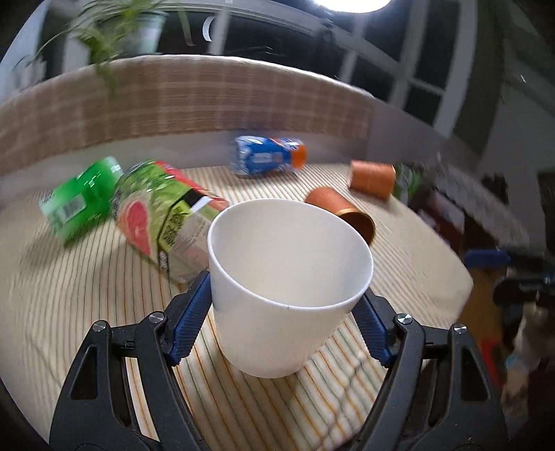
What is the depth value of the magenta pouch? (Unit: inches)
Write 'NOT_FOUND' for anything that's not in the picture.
NOT_FOUND
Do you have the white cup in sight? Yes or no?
Yes
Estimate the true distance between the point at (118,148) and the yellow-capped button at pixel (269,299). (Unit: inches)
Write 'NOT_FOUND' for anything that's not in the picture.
NOT_FOUND
